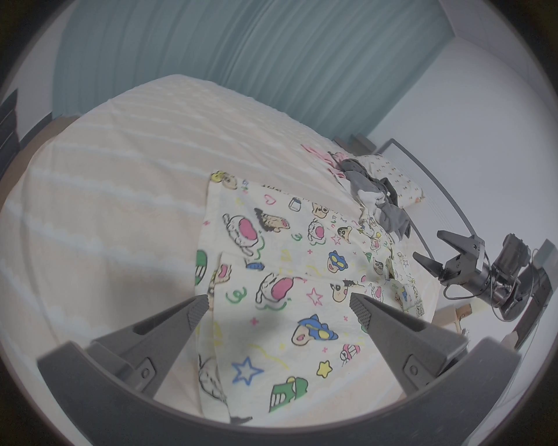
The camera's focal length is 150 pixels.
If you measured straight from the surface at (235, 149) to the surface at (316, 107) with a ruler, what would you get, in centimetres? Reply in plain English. As the crow flies, the surface at (235, 149) to the surface at (316, 107) is 135.8 cm.
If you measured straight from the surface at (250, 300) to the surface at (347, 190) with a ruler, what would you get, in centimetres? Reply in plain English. As the crow flies, the surface at (250, 300) to the surface at (347, 190) is 53.5 cm.
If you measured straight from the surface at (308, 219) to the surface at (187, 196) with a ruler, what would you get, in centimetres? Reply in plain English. As the crow flies, the surface at (308, 219) to the surface at (187, 196) is 20.2 cm.
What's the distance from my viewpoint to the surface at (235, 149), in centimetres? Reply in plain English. The surface at (235, 149) lies at roughly 31.0 cm from the camera.
